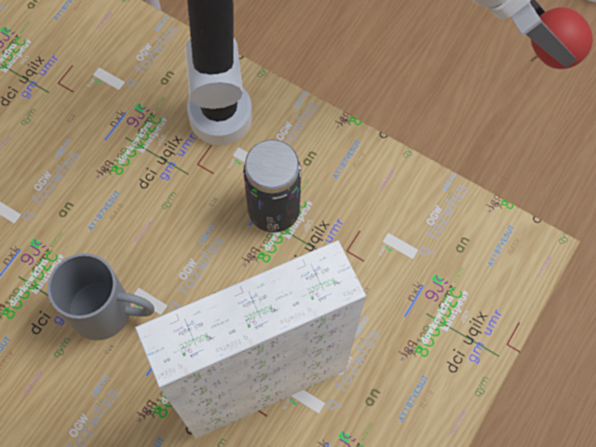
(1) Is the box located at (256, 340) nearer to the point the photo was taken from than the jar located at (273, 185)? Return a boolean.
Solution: True
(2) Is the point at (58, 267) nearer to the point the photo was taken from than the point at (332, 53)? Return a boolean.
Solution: True
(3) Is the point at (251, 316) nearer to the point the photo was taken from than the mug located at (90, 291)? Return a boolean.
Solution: True
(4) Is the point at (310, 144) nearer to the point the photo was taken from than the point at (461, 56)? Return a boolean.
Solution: True
